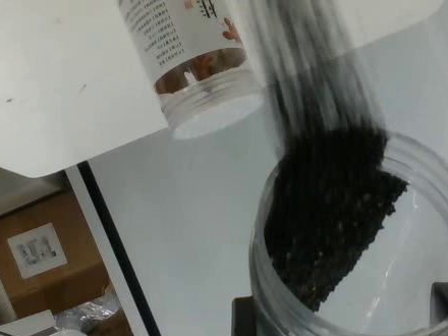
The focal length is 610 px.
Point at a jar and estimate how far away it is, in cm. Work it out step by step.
Position in the image: (186, 40)
Edges: (147, 73), (239, 35)
Size in pixels = sqrt((239 - 147)^2 + (73 - 35)^2) = 100 px
Real size: about 6.0 cm
Depth = focal length * real size / size in pixels = 610 * 6.0 / 100 = 36.6 cm
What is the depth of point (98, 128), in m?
0.725
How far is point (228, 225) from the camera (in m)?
1.127
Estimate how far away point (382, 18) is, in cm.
75.8
